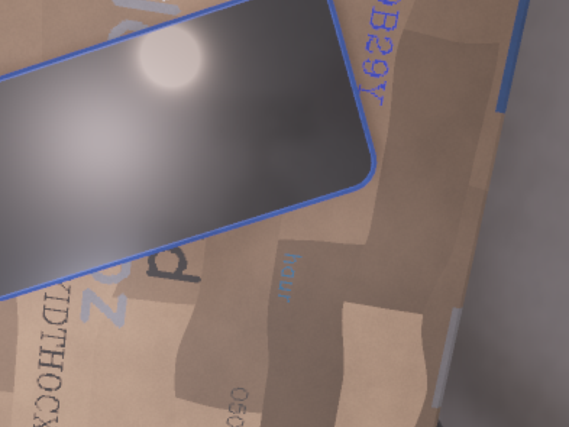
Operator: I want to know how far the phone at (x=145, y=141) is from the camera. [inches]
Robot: It's about 7.1 inches away.
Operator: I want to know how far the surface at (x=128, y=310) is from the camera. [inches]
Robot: Roughly 7.8 inches.
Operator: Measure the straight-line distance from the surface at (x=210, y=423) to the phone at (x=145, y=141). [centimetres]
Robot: ~10.3 centimetres
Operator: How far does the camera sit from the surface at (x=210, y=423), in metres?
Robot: The surface at (x=210, y=423) sits about 0.205 metres away.
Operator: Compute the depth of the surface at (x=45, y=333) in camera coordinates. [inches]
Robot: Approximately 7.8 inches.
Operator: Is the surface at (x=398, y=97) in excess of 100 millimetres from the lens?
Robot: Yes
